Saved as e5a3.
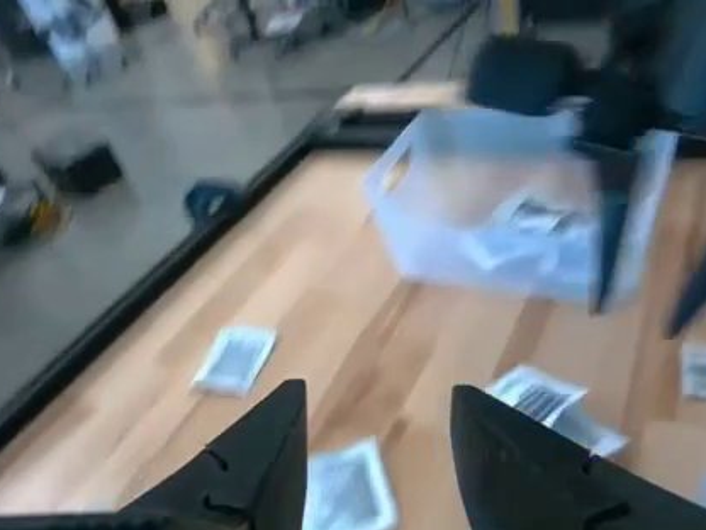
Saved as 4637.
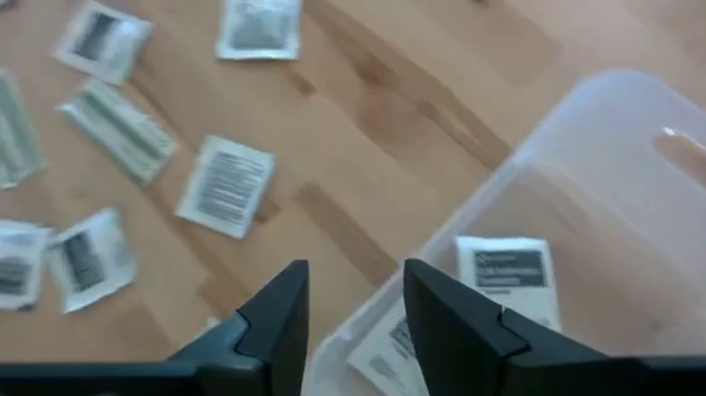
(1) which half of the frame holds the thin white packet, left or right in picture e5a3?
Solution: Left
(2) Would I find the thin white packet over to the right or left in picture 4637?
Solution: Left
